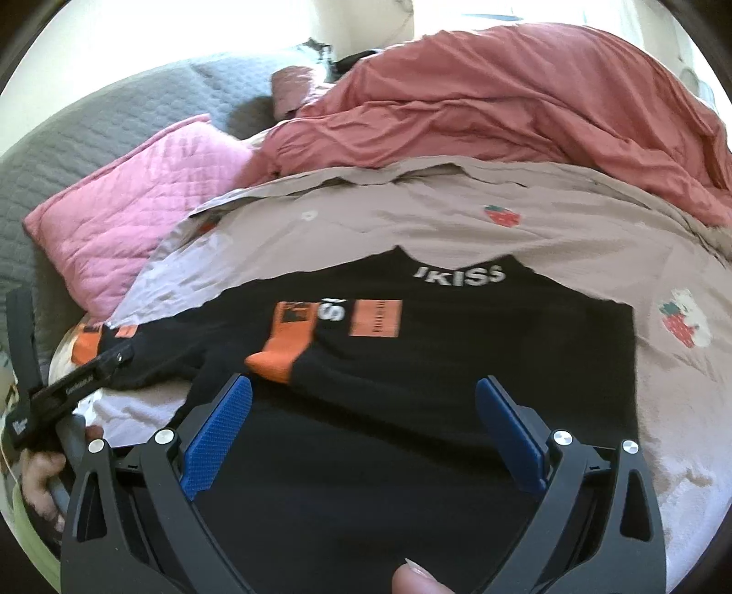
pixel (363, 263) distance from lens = 31.7cm
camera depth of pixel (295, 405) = 20.8cm
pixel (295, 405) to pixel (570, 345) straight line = 23.5cm
